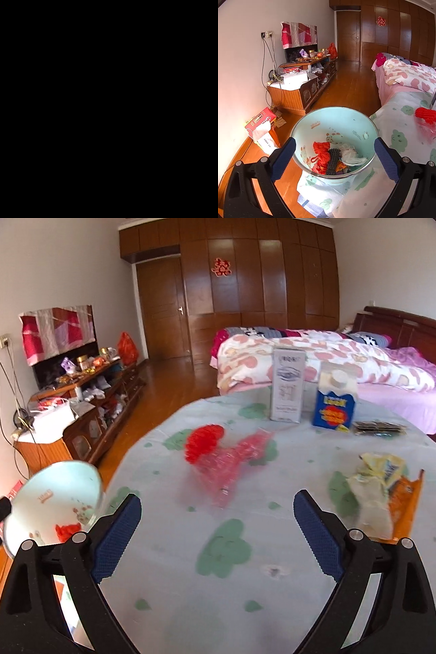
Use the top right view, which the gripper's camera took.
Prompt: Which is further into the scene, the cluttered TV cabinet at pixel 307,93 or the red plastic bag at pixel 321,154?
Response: The cluttered TV cabinet.

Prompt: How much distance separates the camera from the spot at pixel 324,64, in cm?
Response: Around 168.1 centimeters.

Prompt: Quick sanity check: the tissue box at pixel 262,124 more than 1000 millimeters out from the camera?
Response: No.

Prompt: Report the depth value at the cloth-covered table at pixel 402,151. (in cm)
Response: 16.4 centimeters, roughly.

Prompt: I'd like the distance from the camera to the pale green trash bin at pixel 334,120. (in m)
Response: 0.353 meters, roughly.

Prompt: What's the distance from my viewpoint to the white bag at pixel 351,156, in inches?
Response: Close to 11.5 inches.

